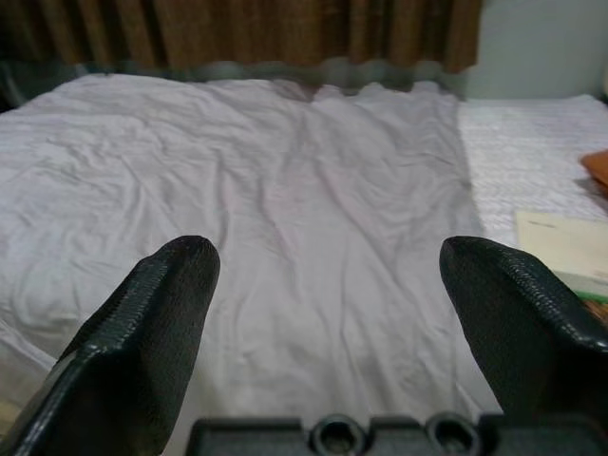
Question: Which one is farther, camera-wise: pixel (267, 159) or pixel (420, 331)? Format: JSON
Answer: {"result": "pixel (267, 159)"}

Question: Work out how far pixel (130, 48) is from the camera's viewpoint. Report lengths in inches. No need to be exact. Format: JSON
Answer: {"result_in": 47}

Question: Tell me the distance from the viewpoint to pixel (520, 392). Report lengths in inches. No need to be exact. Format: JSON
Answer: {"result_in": 3}

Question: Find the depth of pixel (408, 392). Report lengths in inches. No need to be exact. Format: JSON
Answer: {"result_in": 17}

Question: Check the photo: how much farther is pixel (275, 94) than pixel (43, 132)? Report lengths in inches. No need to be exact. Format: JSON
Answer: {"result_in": 8}

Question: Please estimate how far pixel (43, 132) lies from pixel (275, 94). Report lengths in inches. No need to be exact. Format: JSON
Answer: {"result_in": 24}

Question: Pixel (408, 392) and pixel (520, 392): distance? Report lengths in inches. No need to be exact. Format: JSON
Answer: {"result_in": 16}

